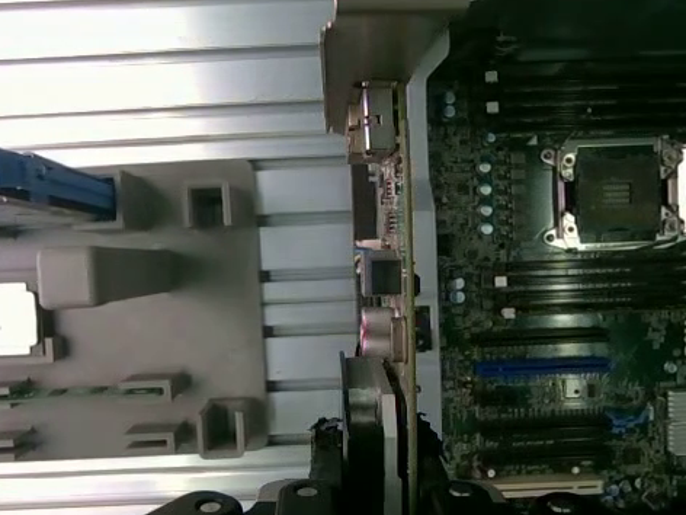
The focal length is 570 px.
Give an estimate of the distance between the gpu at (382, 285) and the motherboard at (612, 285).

30.2 cm.

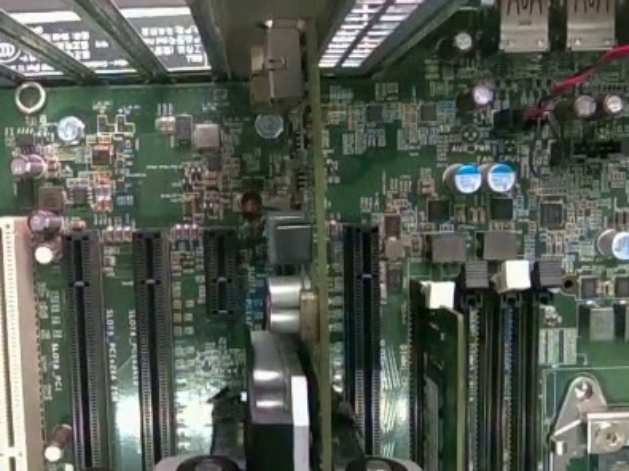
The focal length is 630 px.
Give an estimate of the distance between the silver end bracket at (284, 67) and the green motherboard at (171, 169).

6.7 cm.

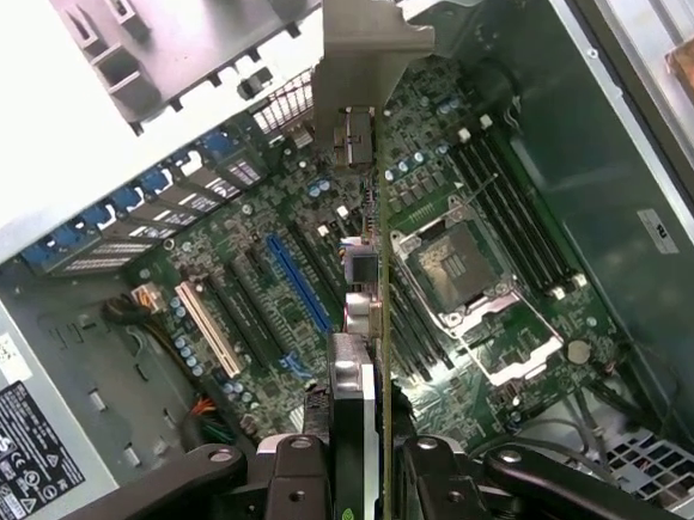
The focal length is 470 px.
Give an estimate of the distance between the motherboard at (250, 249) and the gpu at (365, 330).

25.7 cm.

